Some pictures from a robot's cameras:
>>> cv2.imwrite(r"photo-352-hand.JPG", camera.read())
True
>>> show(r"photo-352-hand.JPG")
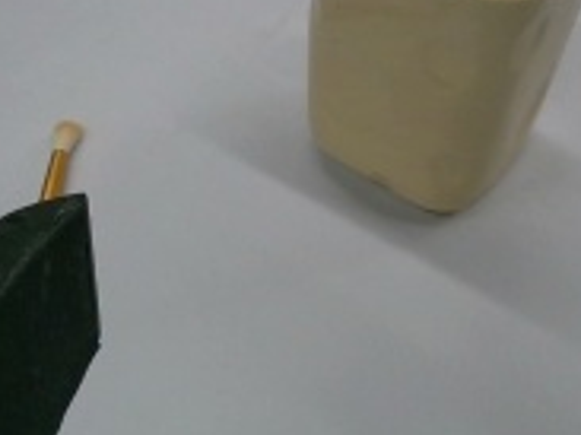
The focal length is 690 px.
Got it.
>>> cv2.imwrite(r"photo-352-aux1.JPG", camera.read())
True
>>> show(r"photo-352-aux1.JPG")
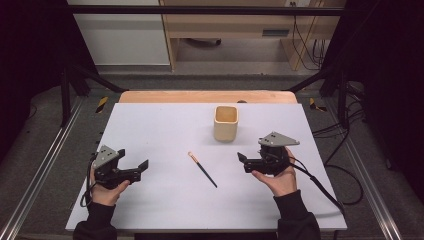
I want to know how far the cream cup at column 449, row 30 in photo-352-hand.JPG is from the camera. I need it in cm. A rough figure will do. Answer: Approximately 21 cm
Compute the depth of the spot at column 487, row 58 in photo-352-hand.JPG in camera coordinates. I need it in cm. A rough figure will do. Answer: Approximately 21 cm
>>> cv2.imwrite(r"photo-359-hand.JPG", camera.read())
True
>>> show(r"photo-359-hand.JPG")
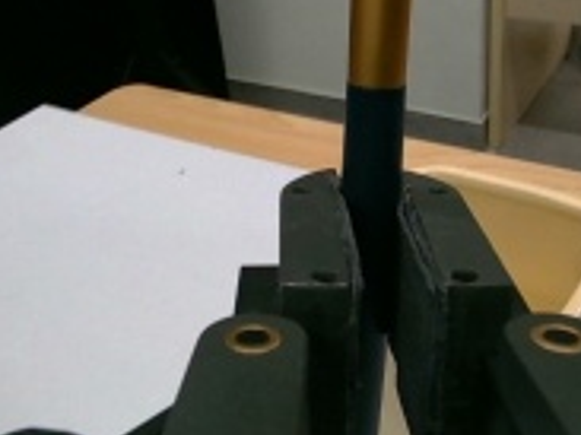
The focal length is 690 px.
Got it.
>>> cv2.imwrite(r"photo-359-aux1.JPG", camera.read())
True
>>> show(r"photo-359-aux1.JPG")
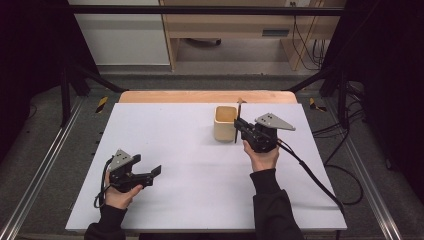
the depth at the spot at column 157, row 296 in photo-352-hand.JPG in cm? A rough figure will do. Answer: Approximately 26 cm
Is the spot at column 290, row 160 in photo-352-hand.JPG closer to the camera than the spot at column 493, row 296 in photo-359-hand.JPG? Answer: No
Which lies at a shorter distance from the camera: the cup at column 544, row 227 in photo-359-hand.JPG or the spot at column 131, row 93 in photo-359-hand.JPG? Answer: The cup at column 544, row 227 in photo-359-hand.JPG
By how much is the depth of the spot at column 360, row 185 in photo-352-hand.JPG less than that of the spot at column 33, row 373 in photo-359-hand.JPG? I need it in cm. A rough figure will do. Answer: 6 cm
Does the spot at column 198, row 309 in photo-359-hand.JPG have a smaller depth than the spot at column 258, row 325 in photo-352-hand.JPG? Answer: No
